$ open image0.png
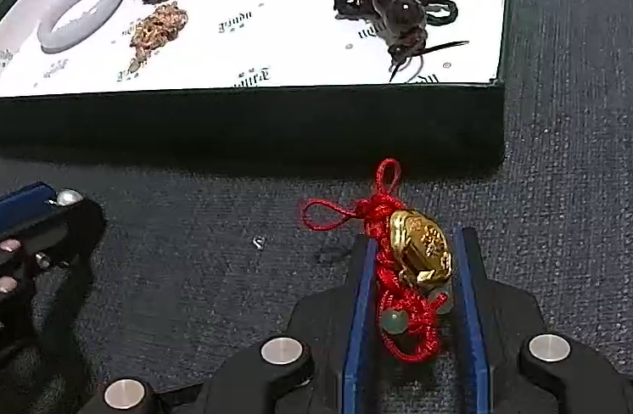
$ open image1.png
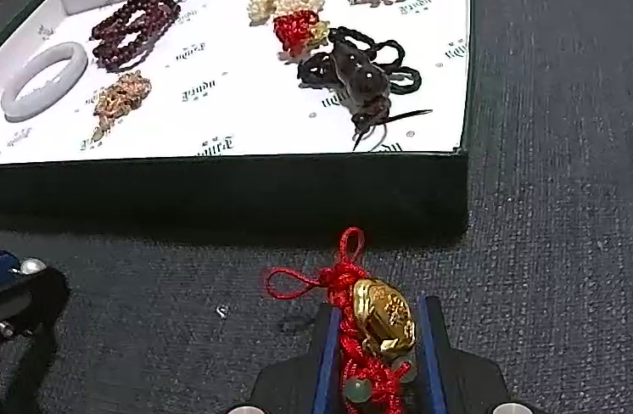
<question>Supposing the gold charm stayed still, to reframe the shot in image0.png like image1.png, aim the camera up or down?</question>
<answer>Up.</answer>
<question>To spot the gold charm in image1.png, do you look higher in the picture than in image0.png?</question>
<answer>No.</answer>
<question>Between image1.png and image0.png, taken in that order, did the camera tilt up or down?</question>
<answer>Down.</answer>
